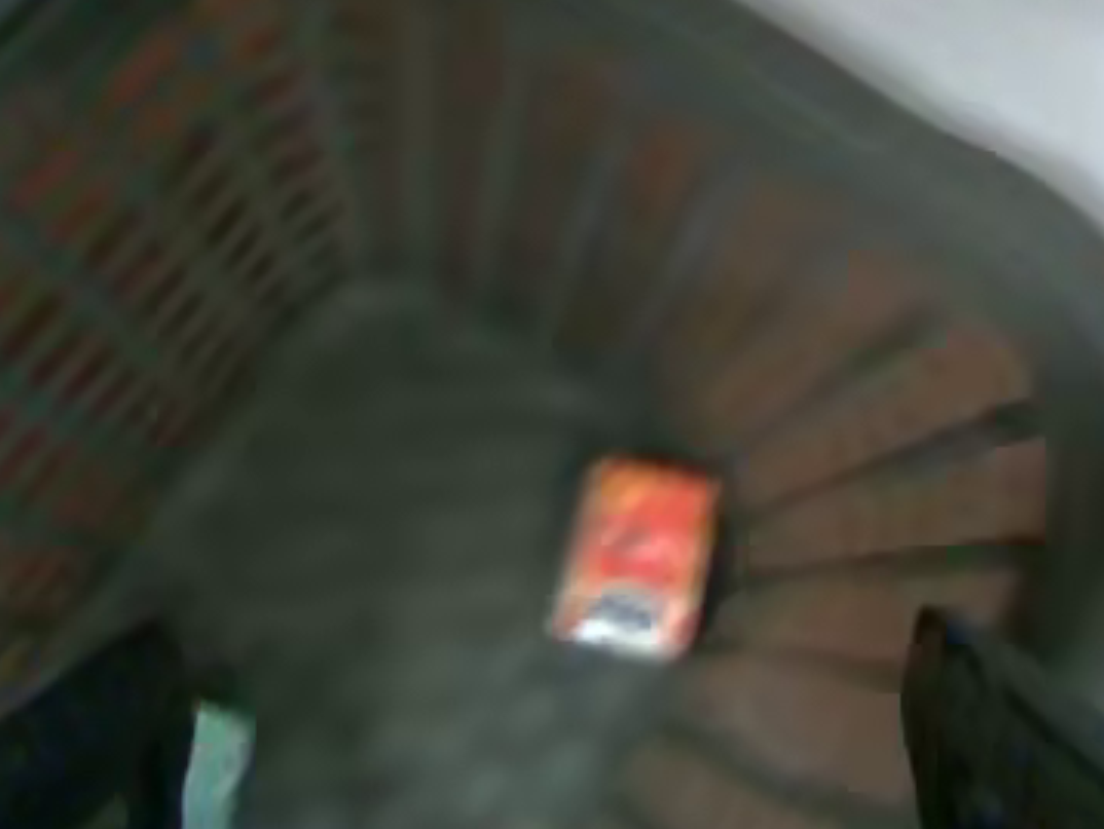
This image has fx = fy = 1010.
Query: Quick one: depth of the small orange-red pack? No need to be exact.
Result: 42 cm
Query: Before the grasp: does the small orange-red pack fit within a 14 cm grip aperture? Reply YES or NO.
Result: YES
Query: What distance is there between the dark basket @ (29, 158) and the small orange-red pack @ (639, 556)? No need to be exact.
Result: 28 cm
